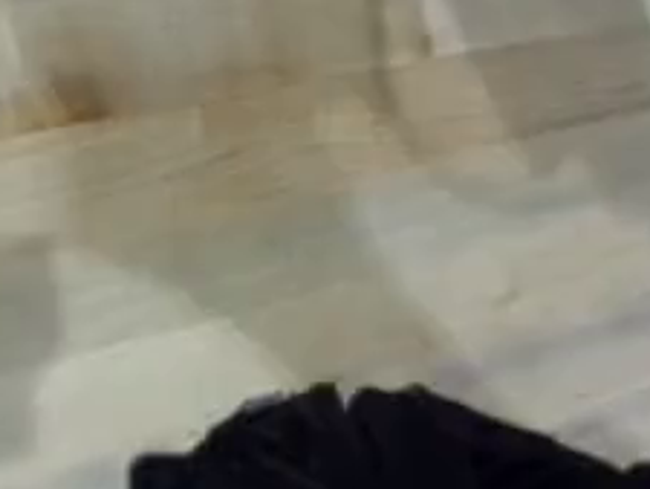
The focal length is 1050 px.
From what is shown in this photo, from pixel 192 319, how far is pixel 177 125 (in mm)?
81

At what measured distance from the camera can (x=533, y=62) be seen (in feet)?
1.778

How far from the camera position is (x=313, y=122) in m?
0.473

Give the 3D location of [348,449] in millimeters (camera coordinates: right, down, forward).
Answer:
(4, 34, 176)

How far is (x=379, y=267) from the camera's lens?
0.499m

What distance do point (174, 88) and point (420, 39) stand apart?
0.413ft

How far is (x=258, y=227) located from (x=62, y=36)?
0.387ft

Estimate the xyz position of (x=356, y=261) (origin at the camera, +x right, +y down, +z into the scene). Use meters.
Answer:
(0.013, 0.008, 0.492)

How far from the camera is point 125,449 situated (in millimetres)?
431

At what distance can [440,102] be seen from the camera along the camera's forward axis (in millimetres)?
512

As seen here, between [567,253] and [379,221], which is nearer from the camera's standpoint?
[379,221]

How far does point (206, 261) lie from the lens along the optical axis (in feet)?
1.467

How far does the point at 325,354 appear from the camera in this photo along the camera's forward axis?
1.593ft

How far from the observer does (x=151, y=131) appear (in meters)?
0.428

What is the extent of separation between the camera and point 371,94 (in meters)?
0.490

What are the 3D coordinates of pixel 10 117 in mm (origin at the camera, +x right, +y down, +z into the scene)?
(-119, -49, 393)

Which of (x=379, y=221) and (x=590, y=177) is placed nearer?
(x=379, y=221)

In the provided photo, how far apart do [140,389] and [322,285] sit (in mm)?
99

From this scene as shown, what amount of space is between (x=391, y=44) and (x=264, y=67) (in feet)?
0.219
